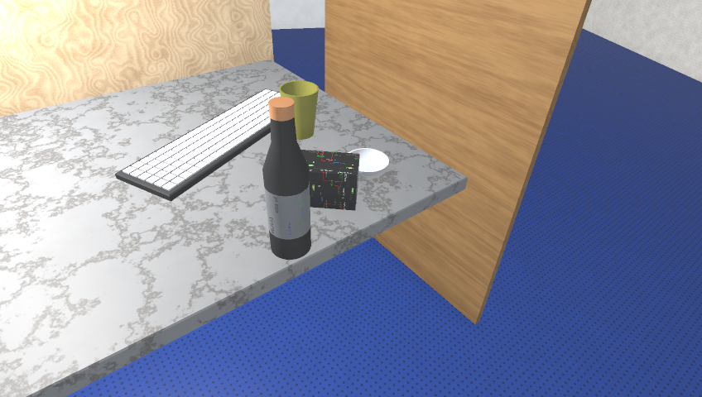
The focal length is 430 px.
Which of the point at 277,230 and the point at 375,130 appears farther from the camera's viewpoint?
the point at 375,130

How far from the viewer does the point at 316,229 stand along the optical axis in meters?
0.674

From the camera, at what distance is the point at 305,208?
0.580m

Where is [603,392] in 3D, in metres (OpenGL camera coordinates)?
(0.659, -0.506, -1.119)

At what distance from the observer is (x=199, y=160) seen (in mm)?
790

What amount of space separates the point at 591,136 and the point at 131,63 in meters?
2.149

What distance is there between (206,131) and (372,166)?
34.9cm

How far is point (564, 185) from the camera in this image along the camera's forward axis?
186.7cm

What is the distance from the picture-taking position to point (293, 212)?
1.867 ft

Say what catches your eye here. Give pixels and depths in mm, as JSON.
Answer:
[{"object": "cup", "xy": [302, 105], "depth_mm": 838}, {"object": "keyboard", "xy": [201, 149], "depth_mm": 818}, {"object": "bottle", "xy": [286, 184], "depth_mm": 539}, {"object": "box", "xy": [333, 179], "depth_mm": 678}]

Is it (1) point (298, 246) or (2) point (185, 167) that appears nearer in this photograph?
(1) point (298, 246)

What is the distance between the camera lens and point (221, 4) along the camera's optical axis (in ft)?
3.594

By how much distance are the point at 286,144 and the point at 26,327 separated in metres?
0.381

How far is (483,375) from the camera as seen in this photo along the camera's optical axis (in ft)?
3.755

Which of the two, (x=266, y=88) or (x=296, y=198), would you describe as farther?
(x=266, y=88)

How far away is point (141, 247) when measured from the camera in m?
0.629

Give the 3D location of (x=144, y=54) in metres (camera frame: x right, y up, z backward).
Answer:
(-0.501, 0.350, -1.042)

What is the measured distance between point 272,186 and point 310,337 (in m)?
0.789
